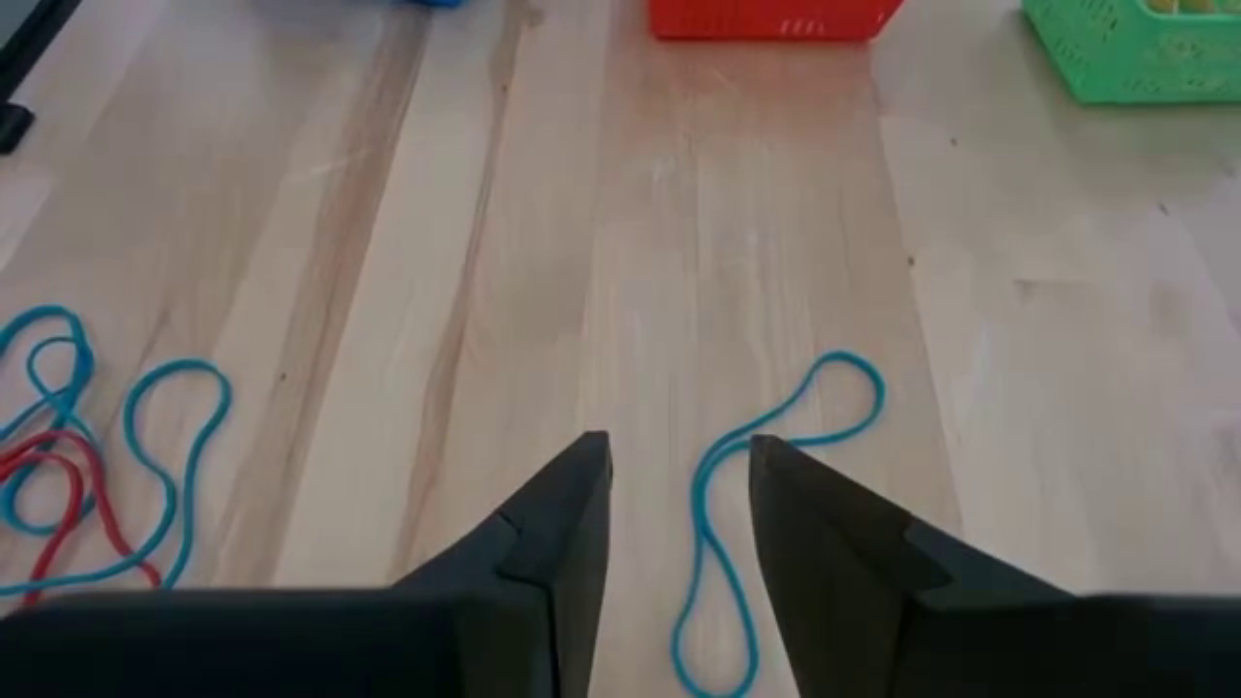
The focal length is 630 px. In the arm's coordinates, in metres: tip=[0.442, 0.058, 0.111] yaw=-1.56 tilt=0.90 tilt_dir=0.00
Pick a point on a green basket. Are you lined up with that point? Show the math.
Green basket: at (1139, 57)
Where the gripper would land if lowered vertically: (650, 586)
Gap right in the image ≈ 0.236 m
Gap up in the image ≈ 0.234 m
Image right, in the arm's axes = (cos(yaw), sin(yaw)) = (cos(-1.56), sin(-1.56)) = (0.011, -1.000)
Image up, in the arm's axes = (-sin(yaw), cos(yaw)) = (1.000, 0.011)
Move = gap right * image right + gap up * image up = 0.236 * (0.011, -1.000) + 0.234 * (1.000, 0.011) = (0.237, -0.233) m
Goal = tip + move = (0.442, 0.058) + (0.237, -0.233) = (0.679, -0.175) m
Length of the move = sqrt(0.237^2 + (-0.233)^2) = 0.332 m
Lined up (within 0.02 m)? 0.332 >= 0.02, so no
